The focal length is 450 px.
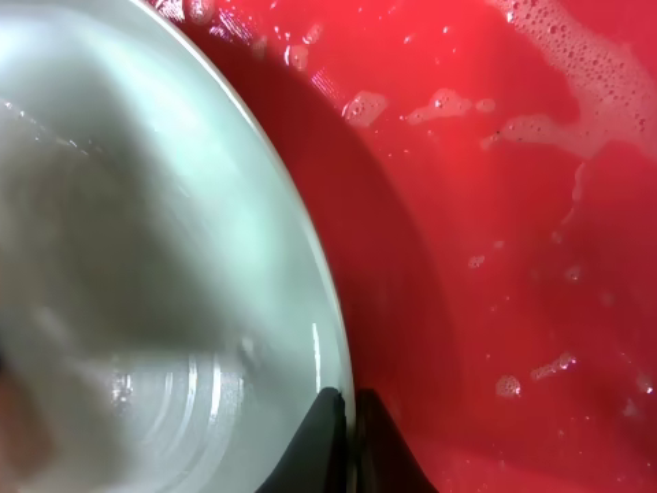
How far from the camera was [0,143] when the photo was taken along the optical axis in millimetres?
115

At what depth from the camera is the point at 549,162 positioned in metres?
0.08

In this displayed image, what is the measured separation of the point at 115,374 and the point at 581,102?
0.12 meters

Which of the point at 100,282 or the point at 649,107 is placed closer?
the point at 649,107

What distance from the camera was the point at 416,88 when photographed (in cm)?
8.4

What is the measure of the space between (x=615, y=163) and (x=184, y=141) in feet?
0.28

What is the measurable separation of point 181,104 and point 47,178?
0.140 feet

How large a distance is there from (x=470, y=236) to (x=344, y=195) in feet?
0.09

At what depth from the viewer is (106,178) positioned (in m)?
0.11

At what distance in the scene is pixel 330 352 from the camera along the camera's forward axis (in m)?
0.10

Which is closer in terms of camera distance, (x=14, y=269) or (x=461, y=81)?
(x=461, y=81)

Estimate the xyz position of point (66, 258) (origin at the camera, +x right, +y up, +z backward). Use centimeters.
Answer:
(-6.6, -0.3, -11.4)

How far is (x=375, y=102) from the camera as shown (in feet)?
0.29

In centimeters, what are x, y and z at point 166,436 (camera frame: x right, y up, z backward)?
(-4.0, -4.7, -11.2)

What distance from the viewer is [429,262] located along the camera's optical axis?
0.289 feet

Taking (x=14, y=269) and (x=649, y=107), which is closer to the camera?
(x=649, y=107)

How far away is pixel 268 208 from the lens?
0.311 feet

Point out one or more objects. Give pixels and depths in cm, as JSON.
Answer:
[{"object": "tray floor", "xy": [530, 206], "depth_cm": 8.0}]
